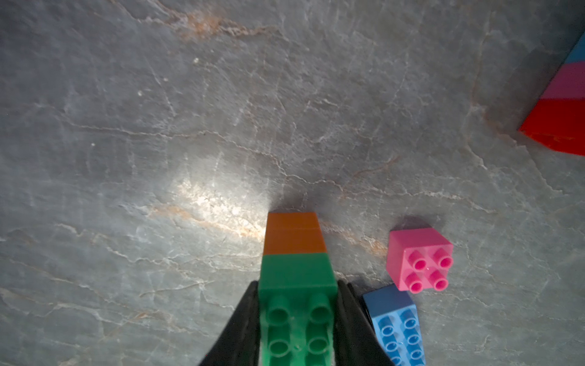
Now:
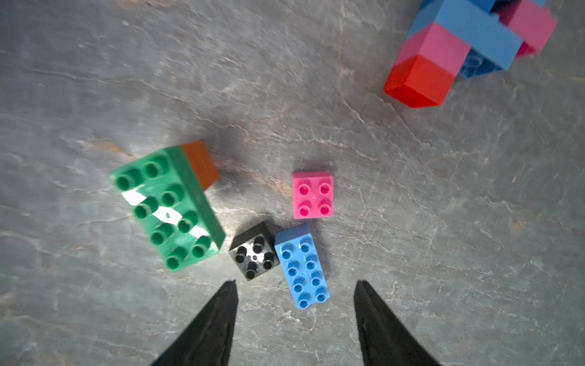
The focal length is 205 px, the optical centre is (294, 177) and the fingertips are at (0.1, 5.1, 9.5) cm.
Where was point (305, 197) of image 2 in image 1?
[419, 270]
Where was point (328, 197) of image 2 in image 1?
[447, 270]
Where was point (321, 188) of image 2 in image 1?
[442, 261]
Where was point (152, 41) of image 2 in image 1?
[230, 83]
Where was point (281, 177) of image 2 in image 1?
[376, 236]
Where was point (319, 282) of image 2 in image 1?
[419, 354]
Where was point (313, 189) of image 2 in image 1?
[429, 261]
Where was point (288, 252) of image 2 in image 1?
[391, 328]
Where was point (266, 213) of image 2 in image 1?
[355, 274]
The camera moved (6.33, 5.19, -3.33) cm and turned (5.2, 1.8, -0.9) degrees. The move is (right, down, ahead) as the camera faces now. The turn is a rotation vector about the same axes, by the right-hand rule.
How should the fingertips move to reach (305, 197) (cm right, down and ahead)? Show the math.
In image 1: (419, 270)
Lens distortion: small
Corrected for the turn = (419, 270) rotated by (-5.2, -1.8, 0.9) degrees = (414, 293)
Disparity in x = 414 − 305 = 109 px
Pixels from centre = 414 − 294 = 120 px
Depth = (focal length × move right − pixels from centre × move ahead) / disparity = (205 × 6.33 − 120 × (-3.33)) / 109 = (1297.65 − (-399.6)) / 109 = 1697.25 / 109 = 15.6 cm
Right of the camera = (x − centre x) × depth / focal length = (305 − 294) × 15.6 / 205 = 0.8 cm
Down from the camera = (y − centre y) × depth / focal length = (197 − 177) × 15.6 / 205 = 1.5 cm
Offset = (right, down, depth) − fingertips = (0.8, 1.5, 15.6) − (0.1, 5.1, 9.5) = (0.7, -3.6, 6.1) cm
Is that point where the fingertips would close? no
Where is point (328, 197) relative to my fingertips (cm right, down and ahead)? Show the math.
In image 1: (447, 270)
Lens distortion: small
Corrected for the turn = (447, 270) rotated by (-5.2, -1.8, 0.9) degrees = (442, 293)
Disparity in x = 442 − 328 = 114 px
Pixels from centre = 442 − 294 = 148 px
Depth = (focal length × move right − pixels from centre × move ahead) / disparity = (205 × 6.33 − 148 × (-3.33)) / 114 = (1297.65 − (-492.84)) / 114 = 1790.49 / 114 = 15.7 cm
Right of the camera = (x − centre x) × depth / focal length = (328 − 294) × 15.7 / 205 = 2.6 cm
Down from the camera = (y − centre y) × depth / focal length = (197 − 177) × 15.7 / 205 = 1.5 cm
Offset = (right, down, depth) − fingertips = (2.6, 1.5, 15.7) − (0.1, 5.1, 9.5) = (2.5, -3.6, 6.2) cm
Is that point where the fingertips would close? no
